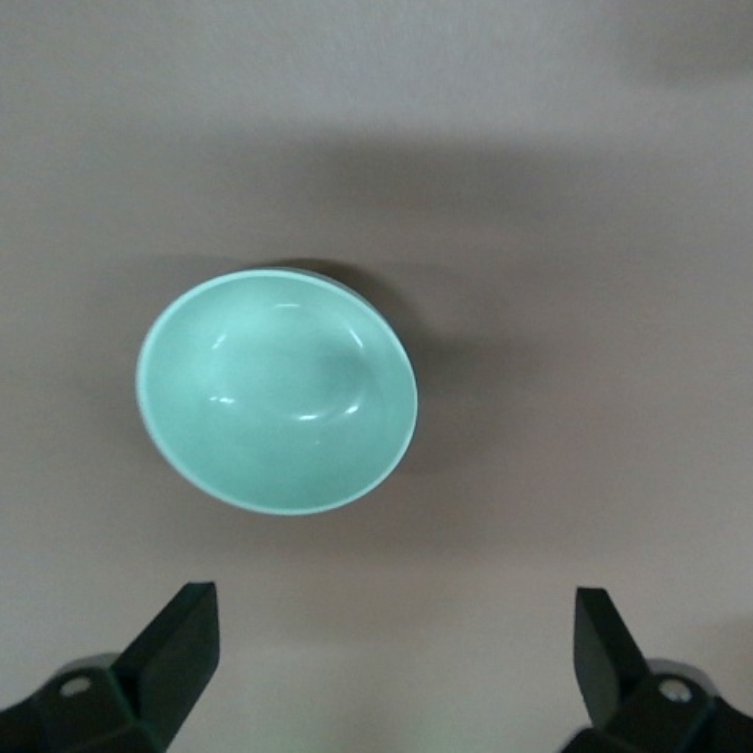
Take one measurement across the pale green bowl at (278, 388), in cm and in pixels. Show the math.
Physical span ≈ 13.8 cm
Edges: (137, 391), (416, 391)
Span in the image = 416 - 137 = 279 px
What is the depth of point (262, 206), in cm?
31.2
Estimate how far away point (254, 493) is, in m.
0.34
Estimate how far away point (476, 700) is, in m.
0.48
